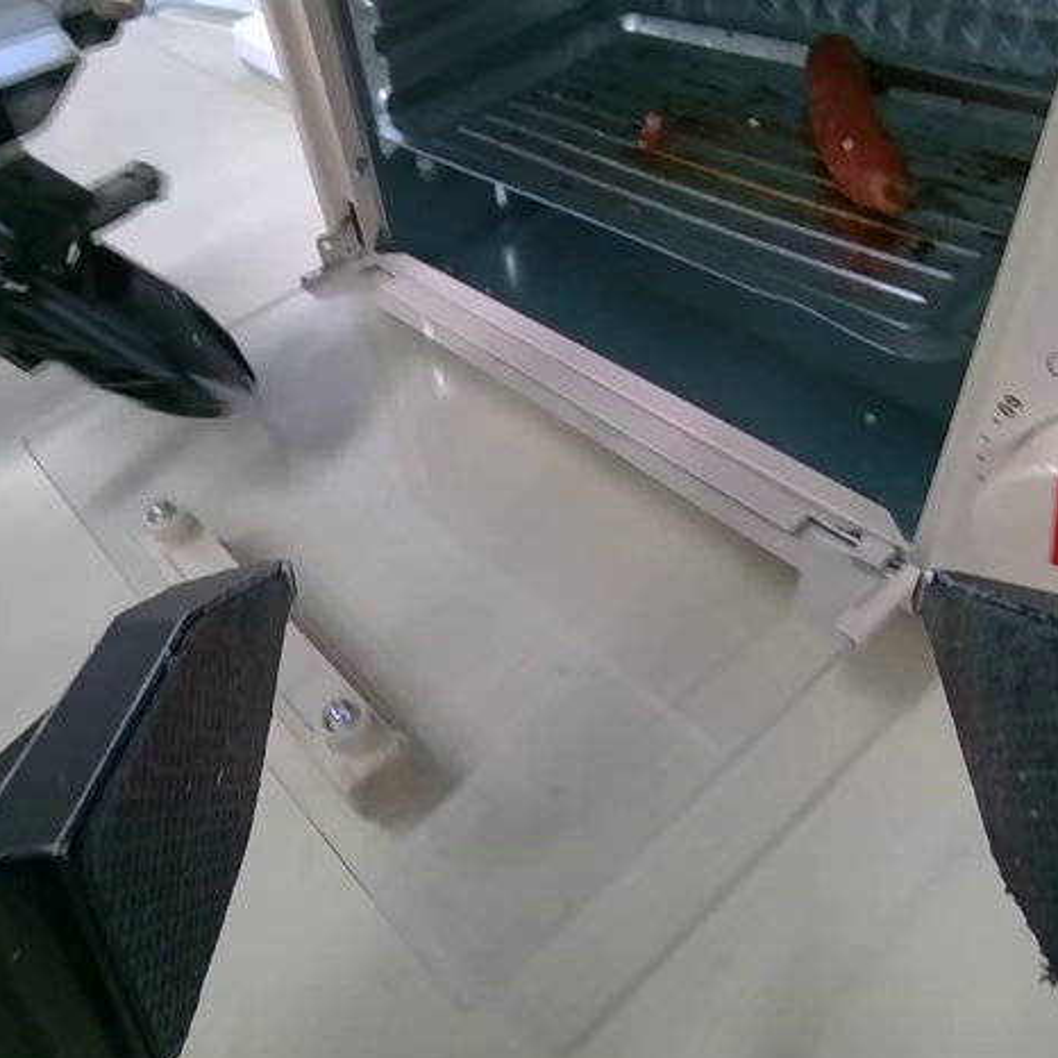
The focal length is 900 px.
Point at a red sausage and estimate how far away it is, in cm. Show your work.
Position in the image: (857, 126)
Opposite edges: (816, 145), (879, 119)
Span in pixels = sqrt((879 - 816)**2 + (145 - 119)**2) = 68 px
Actual span ~ 2.2 cm
Distance from the camera = focal length * actual span / span in pixels = 900 * 2.2 / 68 = 29.1 cm
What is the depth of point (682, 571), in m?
0.275
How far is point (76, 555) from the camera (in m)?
0.317
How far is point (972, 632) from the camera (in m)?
0.091
